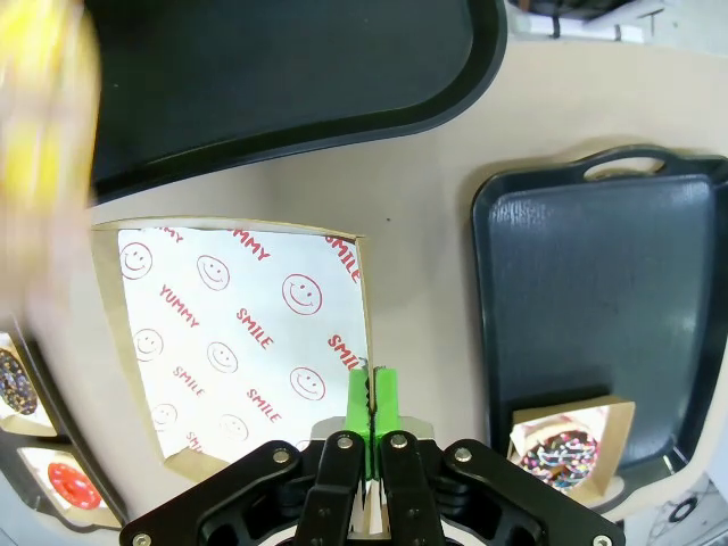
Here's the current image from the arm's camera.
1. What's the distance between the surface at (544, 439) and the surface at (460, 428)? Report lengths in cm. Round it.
9
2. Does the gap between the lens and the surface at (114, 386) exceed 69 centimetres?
No.
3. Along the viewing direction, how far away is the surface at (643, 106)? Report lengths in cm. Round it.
28
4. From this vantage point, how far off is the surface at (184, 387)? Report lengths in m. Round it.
0.18
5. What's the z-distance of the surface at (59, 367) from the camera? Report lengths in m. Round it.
0.39
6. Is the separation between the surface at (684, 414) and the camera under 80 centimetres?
Yes.
